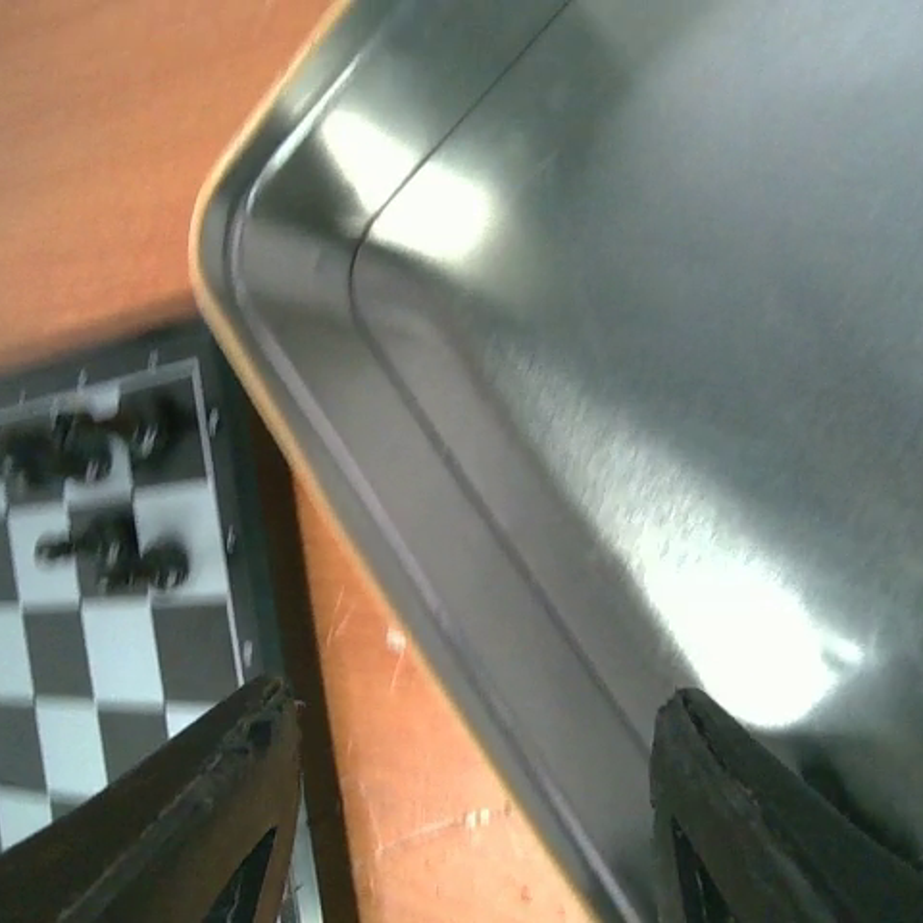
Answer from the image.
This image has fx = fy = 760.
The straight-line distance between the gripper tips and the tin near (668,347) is 9.4 centimeters.
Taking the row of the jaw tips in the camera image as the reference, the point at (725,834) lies below it.
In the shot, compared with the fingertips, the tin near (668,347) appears higher.
